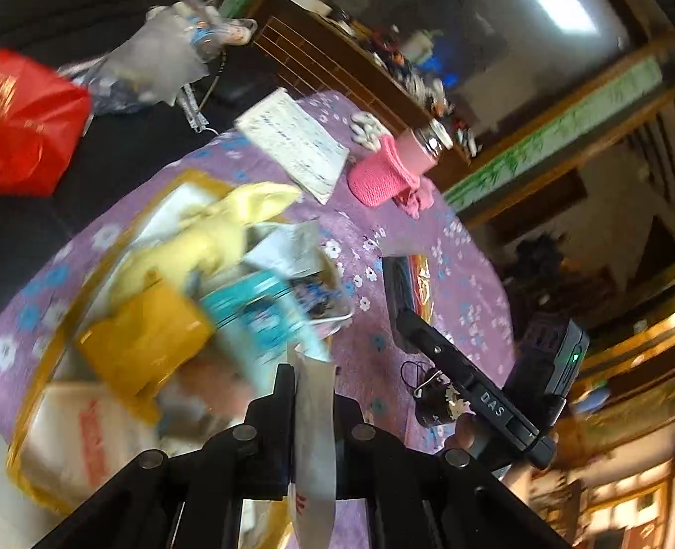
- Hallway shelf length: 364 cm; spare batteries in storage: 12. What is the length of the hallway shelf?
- 364 cm
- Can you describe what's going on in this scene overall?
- A black gripper is held over a table covered with a purple flowered cloth, with a thin whitish item at its jaws. On the table is a yellow-edged container filled with assorted packets and cloth-like items, and nearby are a handwritten sheet and something pink and knitted. The view is tilted, and a dark seat with a red bag on it shows at the upper left.
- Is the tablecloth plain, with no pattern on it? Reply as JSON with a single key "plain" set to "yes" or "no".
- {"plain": "no"}
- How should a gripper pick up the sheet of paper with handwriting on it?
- Gently pinch it by one edge.
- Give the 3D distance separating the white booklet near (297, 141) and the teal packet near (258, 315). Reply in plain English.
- A straight line from the white booklet near (297, 141) to the teal packet near (258, 315) would be 36.4 centimeters long.
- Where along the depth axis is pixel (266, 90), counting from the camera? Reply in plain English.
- The distance between the lens and pixel (266, 90) is 104.2 centimeters.
